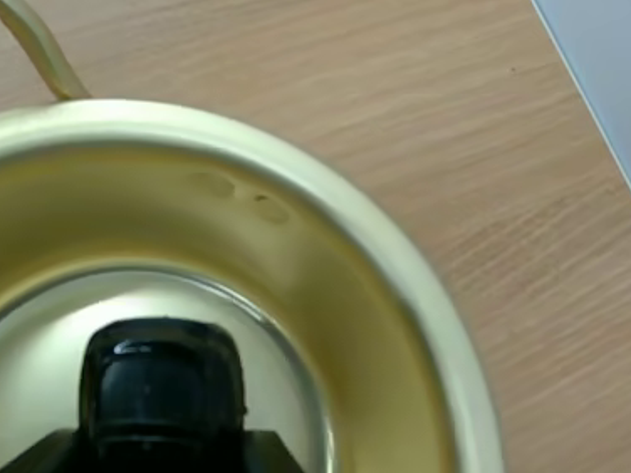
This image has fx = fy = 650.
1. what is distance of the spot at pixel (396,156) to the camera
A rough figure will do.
23 cm
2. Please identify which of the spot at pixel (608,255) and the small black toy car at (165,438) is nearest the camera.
the small black toy car at (165,438)
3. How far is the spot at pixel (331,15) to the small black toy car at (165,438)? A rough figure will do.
18 cm
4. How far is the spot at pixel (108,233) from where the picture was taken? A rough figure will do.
18 cm
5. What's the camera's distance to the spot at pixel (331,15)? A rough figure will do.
24 cm
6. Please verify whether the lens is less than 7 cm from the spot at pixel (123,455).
no
